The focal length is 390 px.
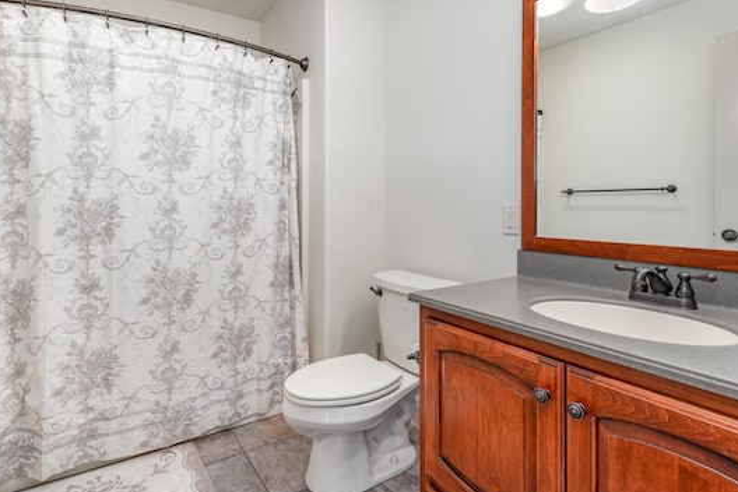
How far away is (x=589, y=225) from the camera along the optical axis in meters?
1.32

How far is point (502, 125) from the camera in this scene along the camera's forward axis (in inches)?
61.7

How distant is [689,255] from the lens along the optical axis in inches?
43.7

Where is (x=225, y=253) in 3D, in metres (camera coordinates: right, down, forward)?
(-0.71, 0.04, 1.90)

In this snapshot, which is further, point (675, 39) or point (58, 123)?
point (58, 123)

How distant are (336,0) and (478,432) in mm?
2003

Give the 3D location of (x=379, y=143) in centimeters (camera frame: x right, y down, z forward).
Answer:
(5, -57, 217)

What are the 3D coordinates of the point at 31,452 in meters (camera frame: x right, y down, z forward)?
(-1.36, 0.82, 1.53)

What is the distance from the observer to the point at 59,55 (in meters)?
1.47

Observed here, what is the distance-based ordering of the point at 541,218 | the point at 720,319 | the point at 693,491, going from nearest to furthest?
1. the point at 693,491
2. the point at 720,319
3. the point at 541,218

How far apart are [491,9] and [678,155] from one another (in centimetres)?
90

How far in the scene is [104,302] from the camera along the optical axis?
63.7 inches

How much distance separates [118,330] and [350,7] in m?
1.93

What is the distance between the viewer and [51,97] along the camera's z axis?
1471 millimetres

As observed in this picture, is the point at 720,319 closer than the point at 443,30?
Yes

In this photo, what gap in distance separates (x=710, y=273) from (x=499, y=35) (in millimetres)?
1076

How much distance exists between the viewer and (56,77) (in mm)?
1475

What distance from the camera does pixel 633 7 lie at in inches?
47.4

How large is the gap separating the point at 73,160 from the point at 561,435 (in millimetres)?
1886

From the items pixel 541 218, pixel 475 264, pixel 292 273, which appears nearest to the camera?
pixel 541 218

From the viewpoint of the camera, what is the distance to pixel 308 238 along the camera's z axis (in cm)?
216

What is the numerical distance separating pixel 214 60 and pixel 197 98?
21 centimetres

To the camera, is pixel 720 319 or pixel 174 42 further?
pixel 174 42
